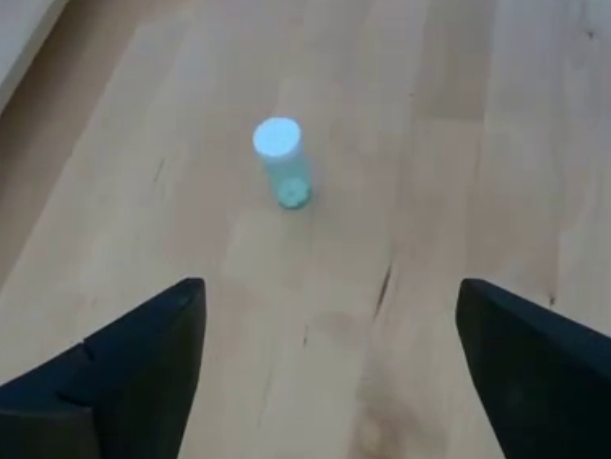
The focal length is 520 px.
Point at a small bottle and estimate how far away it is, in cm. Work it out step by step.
Location: (275, 136)
Opposite edges: (265, 167), (304, 158)
Apparent size = √((304 - 265)² + (167 - 158)²) = 40 px
Real size ≈ 2.3 cm
Depth = focal length × real size / apparent size = 520 × 2.3 / 40 = 29.9 cm
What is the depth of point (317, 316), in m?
0.295
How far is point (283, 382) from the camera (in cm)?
28.1
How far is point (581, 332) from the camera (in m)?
0.079
